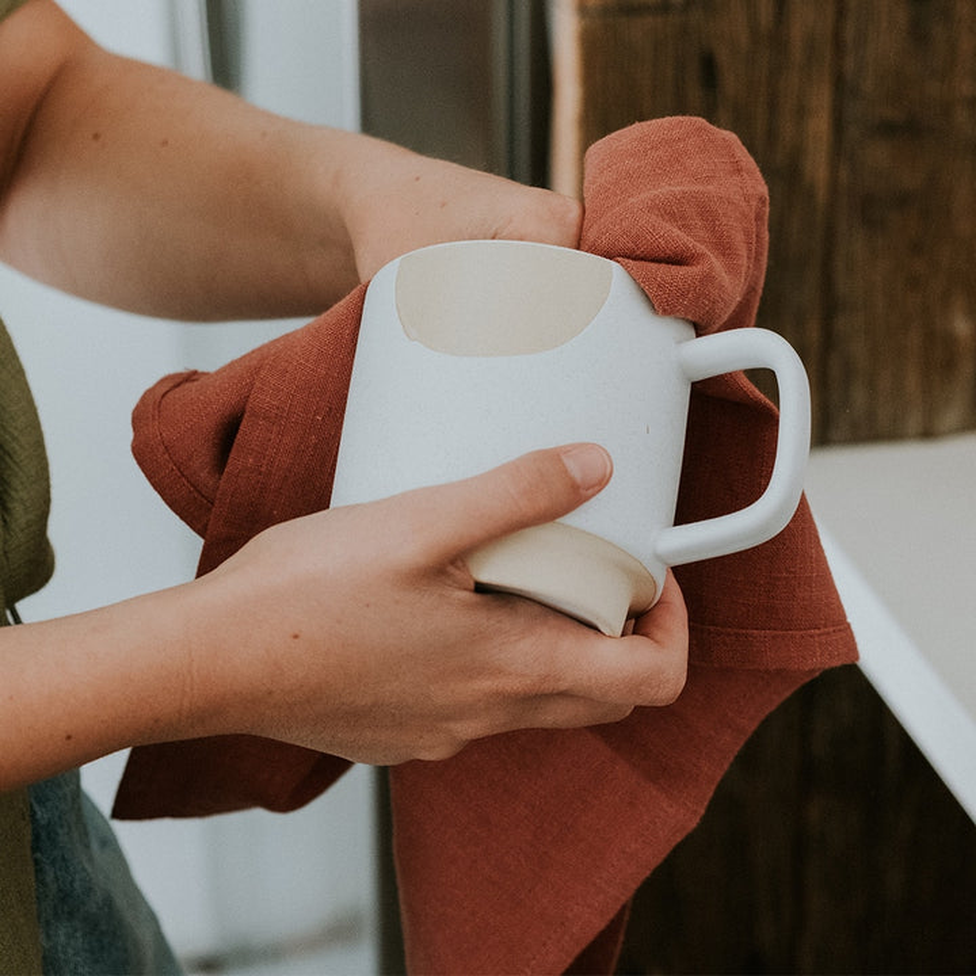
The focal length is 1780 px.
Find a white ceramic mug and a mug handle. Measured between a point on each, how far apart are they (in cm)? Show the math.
White ceramic mug: at (552, 388), depth ≈ 46.1 cm
Mug handle: at (785, 458), depth ≈ 46.9 cm
Gap across the image ≈ 6.4 cm
Depth gap = 46.9 − 46.1 = 0.8 cm
Total distance = √(gap across the image² + depth gap²) = √(6.4² + 0.8²) = 6.4 cm
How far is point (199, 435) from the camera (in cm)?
54.7
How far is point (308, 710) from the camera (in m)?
0.505
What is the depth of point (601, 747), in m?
0.610
